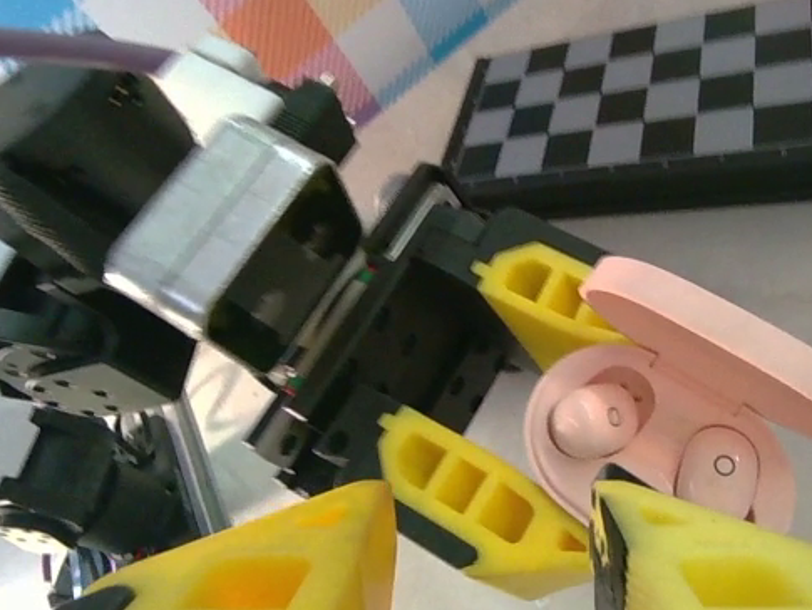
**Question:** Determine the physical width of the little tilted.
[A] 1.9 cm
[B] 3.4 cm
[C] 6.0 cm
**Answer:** A

